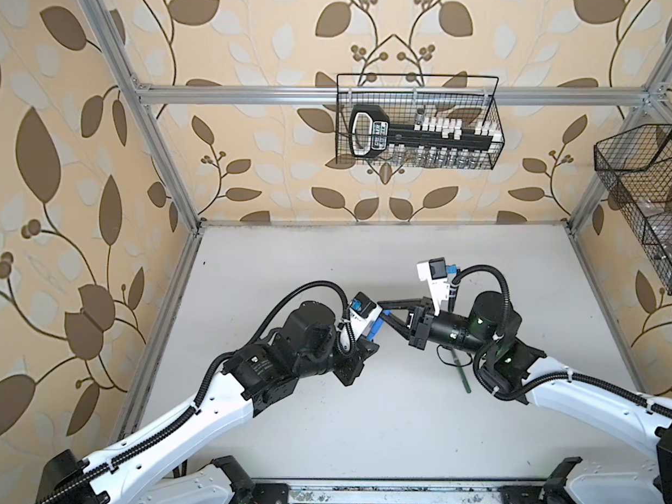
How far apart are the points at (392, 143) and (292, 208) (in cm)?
46.1
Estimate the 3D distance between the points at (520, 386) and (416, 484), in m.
0.34
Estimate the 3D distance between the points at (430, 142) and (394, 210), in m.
0.39
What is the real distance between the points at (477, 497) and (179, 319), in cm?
79.8
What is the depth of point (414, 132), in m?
0.84
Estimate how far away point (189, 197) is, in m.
1.20
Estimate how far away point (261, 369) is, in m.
0.53
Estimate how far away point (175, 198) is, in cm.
116.7
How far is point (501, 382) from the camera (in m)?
0.60
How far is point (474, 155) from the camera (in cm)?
88.2
